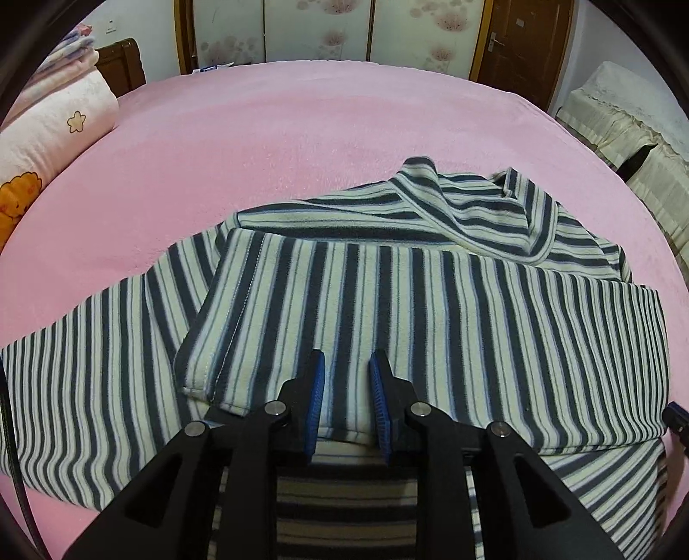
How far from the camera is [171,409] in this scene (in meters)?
0.092

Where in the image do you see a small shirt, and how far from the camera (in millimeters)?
[430,310], 125 millimeters

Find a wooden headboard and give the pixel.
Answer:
[122, 64]

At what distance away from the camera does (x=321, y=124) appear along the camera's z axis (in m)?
0.280

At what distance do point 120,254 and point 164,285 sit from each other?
83 millimetres

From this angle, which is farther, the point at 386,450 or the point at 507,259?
the point at 507,259

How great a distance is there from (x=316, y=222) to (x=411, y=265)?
0.061 metres

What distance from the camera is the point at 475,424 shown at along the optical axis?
3.73 inches

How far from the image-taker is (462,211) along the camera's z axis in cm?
17.0

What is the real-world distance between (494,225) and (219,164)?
25.1 centimetres

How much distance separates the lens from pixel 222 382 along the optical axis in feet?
0.332

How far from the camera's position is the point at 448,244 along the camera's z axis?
151mm

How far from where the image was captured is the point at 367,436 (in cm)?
9.3

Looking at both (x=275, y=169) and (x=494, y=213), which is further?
(x=275, y=169)

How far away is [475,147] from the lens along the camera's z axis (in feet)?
0.891

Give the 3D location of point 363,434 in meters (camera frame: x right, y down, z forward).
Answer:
(0.008, 0.055, 0.093)

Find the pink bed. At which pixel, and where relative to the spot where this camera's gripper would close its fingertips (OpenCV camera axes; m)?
[301, 129], offset (-0.050, -0.230, 0.139)

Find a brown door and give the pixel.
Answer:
(521,43)

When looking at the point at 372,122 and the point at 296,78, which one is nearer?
the point at 372,122

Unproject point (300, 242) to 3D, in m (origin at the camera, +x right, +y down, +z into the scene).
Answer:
(-0.024, -0.028, 0.146)

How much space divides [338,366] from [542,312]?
126 mm
